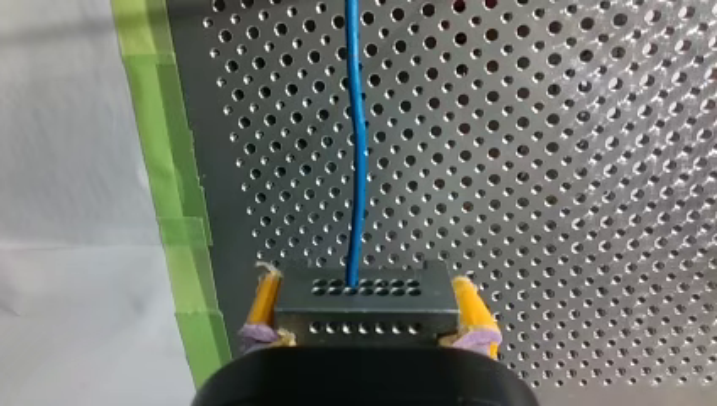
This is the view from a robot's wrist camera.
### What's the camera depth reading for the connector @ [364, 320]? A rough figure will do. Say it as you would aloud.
One hundred thirteen millimetres.

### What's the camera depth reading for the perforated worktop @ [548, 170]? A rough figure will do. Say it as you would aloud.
Three hundred seventy-three millimetres.

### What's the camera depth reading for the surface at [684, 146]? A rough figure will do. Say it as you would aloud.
Three hundred fifty-three millimetres.

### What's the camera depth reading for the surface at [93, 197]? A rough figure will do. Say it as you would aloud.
Four hundred twenty-six millimetres.

